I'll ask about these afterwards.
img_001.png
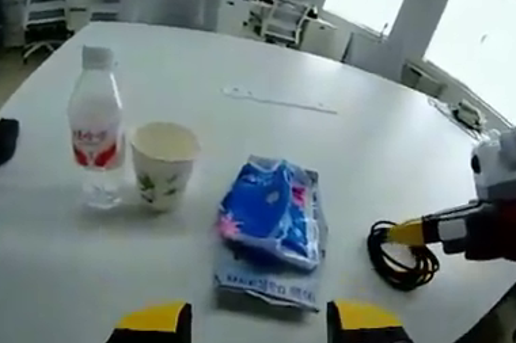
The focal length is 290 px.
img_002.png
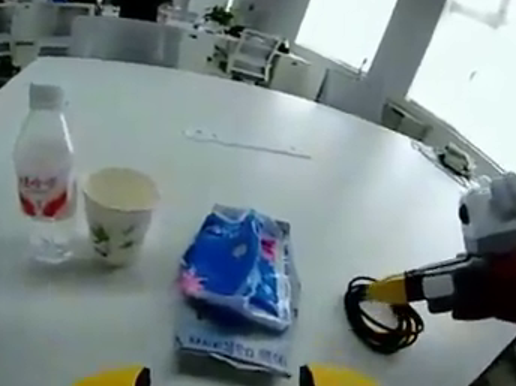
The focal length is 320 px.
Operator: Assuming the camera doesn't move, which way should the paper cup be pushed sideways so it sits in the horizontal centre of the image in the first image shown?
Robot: right
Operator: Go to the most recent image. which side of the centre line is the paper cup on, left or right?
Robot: left
